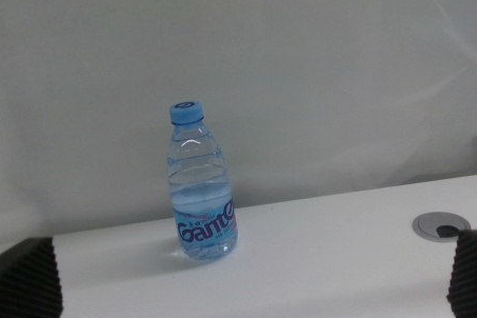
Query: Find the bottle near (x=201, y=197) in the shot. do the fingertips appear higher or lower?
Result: Lower
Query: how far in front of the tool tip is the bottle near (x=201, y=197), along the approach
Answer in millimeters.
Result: 335 millimeters
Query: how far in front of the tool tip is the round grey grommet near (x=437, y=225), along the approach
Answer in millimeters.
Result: 349 millimeters
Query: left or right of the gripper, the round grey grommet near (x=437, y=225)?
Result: Right
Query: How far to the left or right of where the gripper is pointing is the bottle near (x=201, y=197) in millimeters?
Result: Left by 45 millimeters
